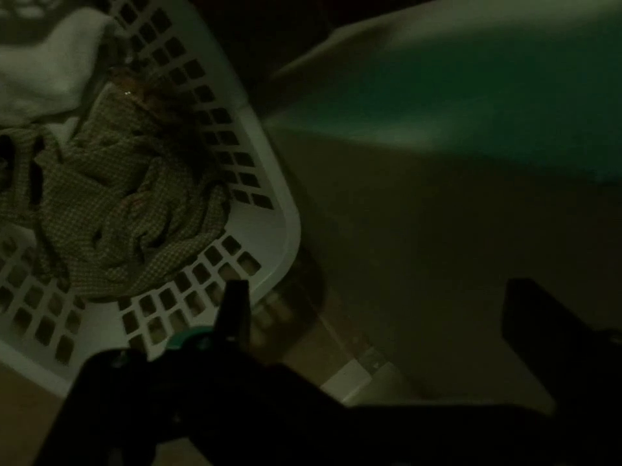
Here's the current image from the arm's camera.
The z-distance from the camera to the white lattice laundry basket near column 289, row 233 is 63.9 cm.
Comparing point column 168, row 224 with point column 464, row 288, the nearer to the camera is point column 464, row 288.
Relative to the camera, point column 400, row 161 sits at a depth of 34.0 cm.
